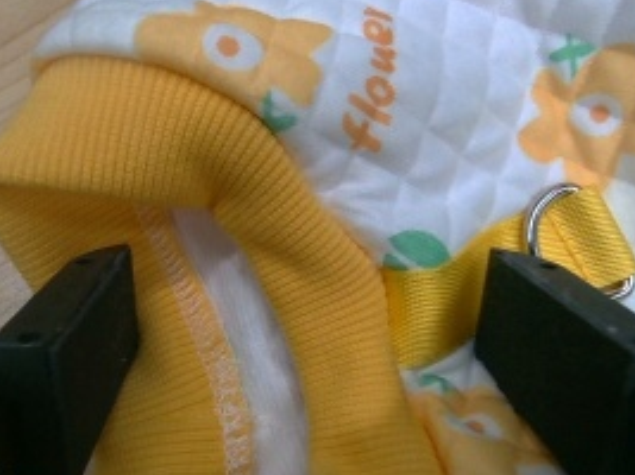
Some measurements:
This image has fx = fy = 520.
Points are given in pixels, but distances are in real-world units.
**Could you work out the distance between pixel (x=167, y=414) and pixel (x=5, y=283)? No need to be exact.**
Around 5 cm

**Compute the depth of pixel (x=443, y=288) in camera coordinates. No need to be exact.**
Around 9 cm

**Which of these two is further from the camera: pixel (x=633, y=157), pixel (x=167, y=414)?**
Pixel (x=633, y=157)

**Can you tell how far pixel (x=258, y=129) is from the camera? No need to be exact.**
Around 8 cm

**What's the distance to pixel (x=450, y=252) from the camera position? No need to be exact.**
Around 10 cm

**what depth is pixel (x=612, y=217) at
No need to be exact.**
Around 11 cm

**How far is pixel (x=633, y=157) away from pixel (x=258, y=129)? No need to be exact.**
Around 8 cm

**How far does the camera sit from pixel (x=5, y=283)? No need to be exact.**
Around 10 cm

